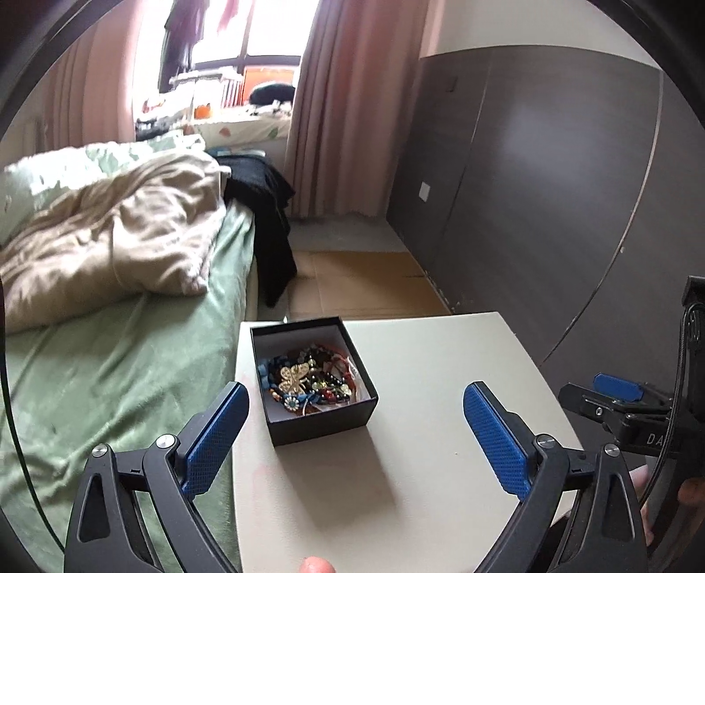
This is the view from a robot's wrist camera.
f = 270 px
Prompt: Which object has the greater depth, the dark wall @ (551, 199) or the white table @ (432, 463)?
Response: the dark wall

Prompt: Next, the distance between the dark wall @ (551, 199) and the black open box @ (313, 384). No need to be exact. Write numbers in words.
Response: eight hundred eighteen millimetres

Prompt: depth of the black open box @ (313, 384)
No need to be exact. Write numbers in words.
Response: two hundred sixty-eight millimetres

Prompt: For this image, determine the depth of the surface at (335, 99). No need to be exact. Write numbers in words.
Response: one thousand one hundred fifty-four millimetres

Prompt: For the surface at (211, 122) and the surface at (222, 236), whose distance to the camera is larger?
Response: the surface at (211, 122)

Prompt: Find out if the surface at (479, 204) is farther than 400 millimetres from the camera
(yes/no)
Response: yes

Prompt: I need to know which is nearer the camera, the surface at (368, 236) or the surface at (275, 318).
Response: the surface at (275, 318)

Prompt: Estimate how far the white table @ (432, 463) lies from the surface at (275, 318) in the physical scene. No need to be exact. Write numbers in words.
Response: eight hundred forty-five millimetres

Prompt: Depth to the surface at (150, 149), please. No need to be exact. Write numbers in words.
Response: eight hundred nineteen millimetres

